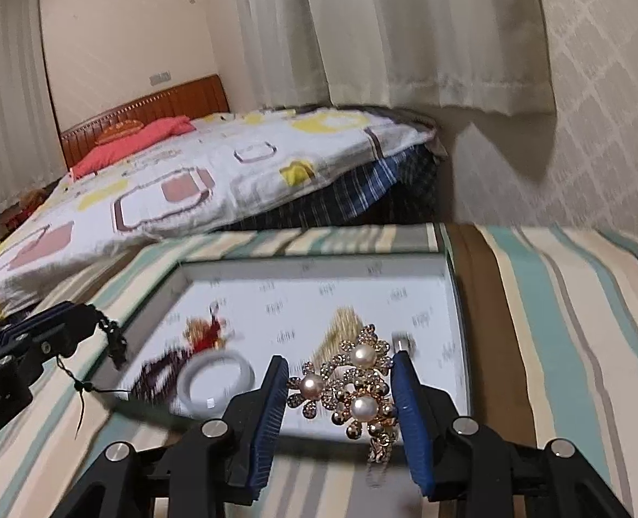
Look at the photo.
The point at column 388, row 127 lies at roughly 895 mm from the camera.
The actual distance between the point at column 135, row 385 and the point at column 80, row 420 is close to 81 mm.
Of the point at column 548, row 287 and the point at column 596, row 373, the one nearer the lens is the point at column 596, row 373.
